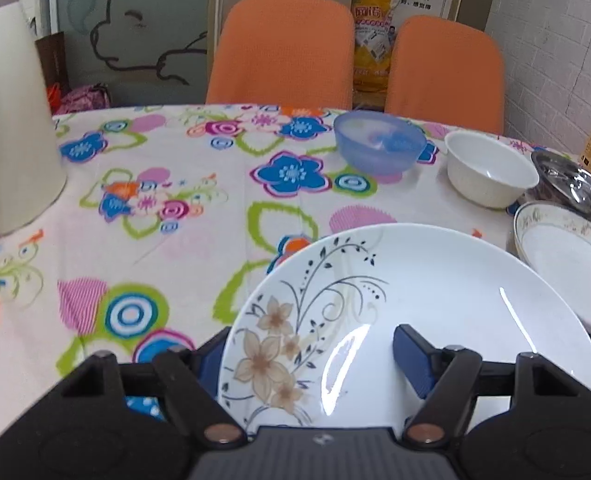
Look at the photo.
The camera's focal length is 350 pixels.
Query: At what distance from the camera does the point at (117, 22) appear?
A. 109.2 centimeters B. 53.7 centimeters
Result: A
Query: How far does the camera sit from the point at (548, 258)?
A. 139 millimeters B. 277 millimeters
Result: B
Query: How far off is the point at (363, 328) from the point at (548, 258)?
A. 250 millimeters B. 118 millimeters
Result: A
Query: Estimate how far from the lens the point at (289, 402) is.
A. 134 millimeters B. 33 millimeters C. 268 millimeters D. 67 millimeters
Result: A
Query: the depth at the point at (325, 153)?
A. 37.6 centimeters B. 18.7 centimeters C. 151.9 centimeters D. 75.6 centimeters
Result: A
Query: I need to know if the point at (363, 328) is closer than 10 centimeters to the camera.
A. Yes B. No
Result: B
